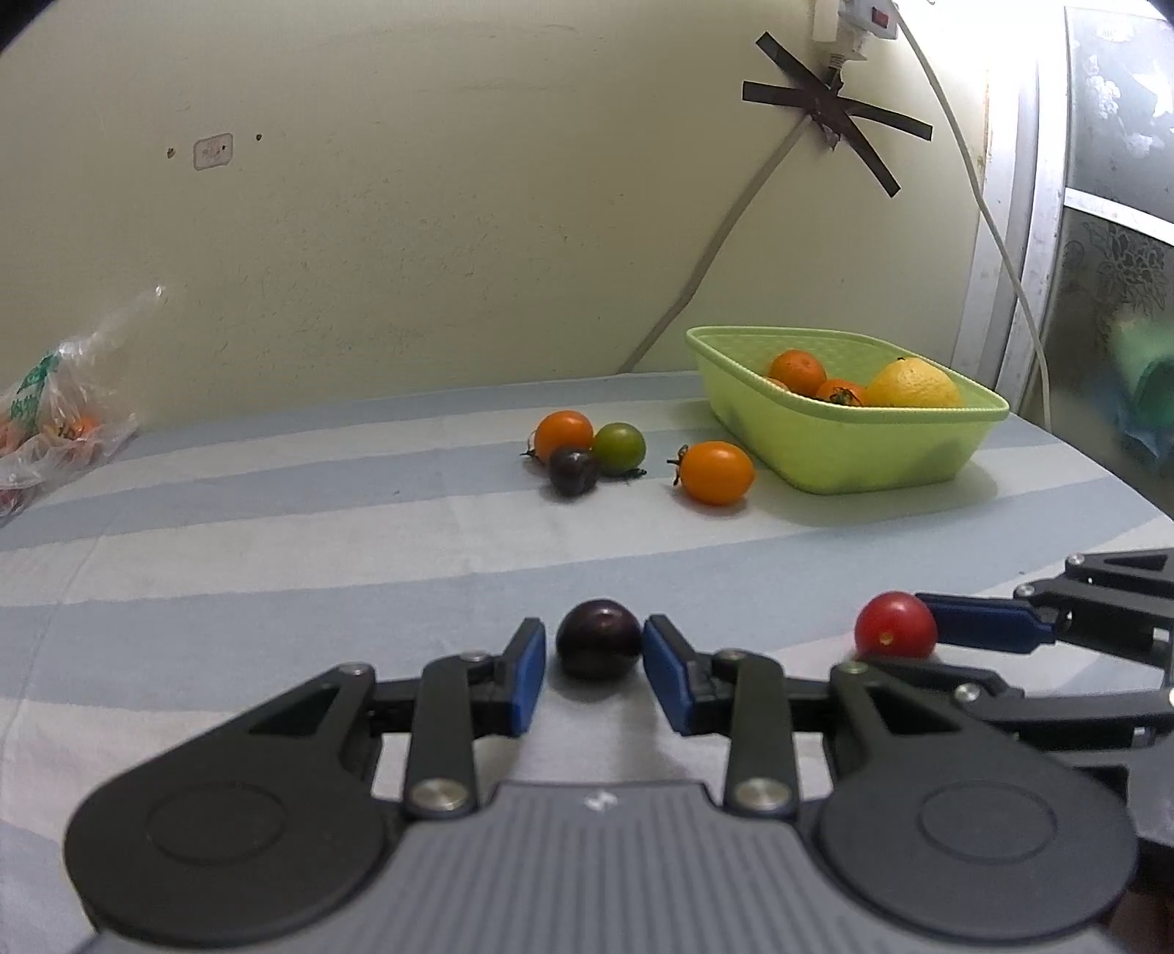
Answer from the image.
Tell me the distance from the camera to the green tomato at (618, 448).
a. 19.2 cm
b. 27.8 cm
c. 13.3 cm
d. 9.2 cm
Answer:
b
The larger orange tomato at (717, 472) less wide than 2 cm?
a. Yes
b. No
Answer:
b
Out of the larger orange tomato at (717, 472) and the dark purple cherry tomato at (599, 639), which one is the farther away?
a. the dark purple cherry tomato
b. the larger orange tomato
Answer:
b
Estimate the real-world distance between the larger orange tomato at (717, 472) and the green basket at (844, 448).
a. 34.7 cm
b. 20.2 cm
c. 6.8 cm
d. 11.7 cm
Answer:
c
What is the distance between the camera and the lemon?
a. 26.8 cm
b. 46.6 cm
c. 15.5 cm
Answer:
a
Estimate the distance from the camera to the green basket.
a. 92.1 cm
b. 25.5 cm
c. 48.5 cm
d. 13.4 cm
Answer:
b
